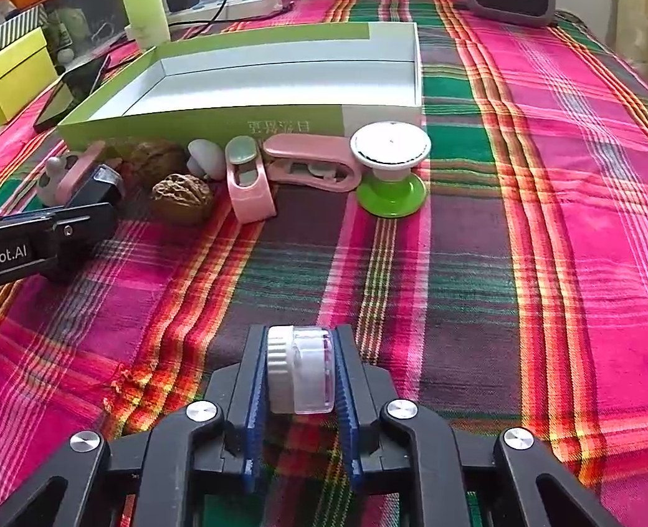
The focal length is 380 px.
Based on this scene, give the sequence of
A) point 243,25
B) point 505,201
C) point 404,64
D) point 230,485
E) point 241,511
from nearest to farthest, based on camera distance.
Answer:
1. point 230,485
2. point 241,511
3. point 505,201
4. point 404,64
5. point 243,25

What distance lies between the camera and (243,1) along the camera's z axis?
433 mm

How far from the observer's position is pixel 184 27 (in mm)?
464

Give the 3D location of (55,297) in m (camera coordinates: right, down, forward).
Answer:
(-0.135, 0.020, 0.160)

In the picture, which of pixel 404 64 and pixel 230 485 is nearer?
pixel 230 485

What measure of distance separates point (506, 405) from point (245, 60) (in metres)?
0.319

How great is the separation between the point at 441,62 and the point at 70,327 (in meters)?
0.320

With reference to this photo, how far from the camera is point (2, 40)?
0.335 m

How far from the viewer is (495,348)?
12.4 centimetres

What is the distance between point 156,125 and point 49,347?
0.136 m

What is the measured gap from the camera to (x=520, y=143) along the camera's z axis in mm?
197

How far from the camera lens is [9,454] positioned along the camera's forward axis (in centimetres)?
10.5

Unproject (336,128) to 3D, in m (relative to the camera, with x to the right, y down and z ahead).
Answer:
(0.007, -0.066, 0.180)

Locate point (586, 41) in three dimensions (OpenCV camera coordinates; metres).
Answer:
(0.328, -0.260, 0.328)

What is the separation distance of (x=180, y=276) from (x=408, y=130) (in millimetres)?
119

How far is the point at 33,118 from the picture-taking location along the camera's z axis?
0.344 metres

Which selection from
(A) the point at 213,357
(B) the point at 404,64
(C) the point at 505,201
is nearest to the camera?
(A) the point at 213,357

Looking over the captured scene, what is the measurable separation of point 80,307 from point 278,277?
9.7cm

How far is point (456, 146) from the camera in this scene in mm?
199

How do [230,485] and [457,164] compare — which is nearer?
[230,485]

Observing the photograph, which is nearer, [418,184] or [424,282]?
[424,282]

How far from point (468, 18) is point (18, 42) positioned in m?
0.617

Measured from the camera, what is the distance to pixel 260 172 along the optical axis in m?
0.168
